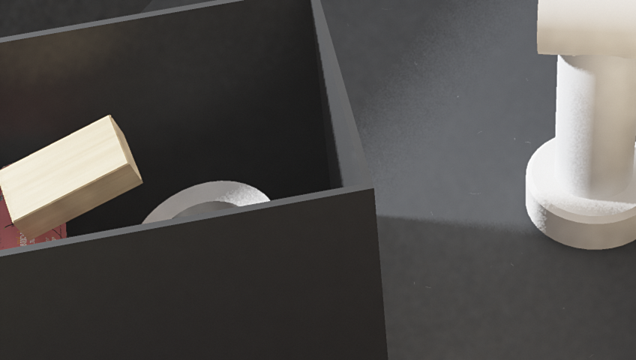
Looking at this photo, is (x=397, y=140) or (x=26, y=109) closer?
(x=26, y=109)

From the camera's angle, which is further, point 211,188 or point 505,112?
point 505,112

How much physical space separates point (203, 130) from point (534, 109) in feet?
0.98

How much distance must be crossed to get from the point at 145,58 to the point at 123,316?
7.95 inches

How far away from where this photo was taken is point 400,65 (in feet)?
4.40

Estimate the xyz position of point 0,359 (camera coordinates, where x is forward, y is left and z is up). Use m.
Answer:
(0.975, 0.193, -0.109)

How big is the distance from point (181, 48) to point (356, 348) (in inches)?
9.30

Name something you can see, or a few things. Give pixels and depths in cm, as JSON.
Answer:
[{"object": "block", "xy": [69, 178], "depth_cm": 101.5}]

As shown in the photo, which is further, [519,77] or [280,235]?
[519,77]

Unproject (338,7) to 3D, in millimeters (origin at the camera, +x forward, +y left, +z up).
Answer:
(1404, -18, 151)

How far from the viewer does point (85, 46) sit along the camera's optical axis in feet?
3.51

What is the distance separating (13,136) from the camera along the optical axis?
111.2cm

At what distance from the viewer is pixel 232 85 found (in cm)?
111.5

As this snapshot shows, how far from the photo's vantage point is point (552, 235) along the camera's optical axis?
1180 millimetres

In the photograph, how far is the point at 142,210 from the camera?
118.2 centimetres

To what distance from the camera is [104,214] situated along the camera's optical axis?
46.37 inches

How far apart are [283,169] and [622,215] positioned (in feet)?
0.81

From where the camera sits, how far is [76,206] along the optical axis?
1.02 m
